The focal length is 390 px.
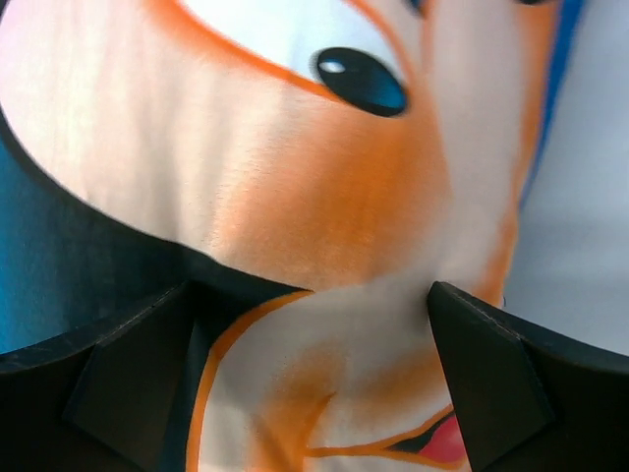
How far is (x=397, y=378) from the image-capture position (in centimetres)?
14.5

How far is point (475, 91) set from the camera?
0.151 meters

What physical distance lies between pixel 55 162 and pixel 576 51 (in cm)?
29.0

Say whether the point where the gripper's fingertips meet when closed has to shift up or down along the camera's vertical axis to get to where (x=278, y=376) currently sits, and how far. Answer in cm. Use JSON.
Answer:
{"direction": "down", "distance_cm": 3.2}

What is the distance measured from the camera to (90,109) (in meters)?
0.130

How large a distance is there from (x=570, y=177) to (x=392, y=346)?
184 mm

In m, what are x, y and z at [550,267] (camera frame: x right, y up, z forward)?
(0.154, -0.022, 0.248)

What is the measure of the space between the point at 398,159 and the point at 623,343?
0.672 ft

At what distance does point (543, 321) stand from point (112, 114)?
0.268 metres

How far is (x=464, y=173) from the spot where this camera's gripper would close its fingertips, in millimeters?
75

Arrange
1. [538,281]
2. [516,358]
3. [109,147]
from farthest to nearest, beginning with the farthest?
[538,281], [109,147], [516,358]

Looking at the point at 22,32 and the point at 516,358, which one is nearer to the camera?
the point at 516,358

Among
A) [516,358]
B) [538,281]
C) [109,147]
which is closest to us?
[516,358]

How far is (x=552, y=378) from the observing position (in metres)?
0.070

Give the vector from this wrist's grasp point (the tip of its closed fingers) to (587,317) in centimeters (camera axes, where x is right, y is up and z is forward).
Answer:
(17.6, -3.3, 9.1)

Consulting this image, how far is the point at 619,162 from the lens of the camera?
0.232 m

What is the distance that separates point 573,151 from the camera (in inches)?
9.52

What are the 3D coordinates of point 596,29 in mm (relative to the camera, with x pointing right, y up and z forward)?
(175, 127, 236)

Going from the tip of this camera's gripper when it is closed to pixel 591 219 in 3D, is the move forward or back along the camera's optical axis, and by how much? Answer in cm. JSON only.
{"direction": "forward", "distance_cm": 9.0}

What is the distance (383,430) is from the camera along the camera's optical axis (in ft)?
0.474

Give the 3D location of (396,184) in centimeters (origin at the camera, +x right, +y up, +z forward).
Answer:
(3.1, 1.8, 14.2)

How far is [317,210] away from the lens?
13.6cm

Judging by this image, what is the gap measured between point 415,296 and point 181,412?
0.094 m

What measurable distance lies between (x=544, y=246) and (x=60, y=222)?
26.5 cm

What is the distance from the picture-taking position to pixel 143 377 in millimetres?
106

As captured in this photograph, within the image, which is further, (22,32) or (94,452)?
(22,32)
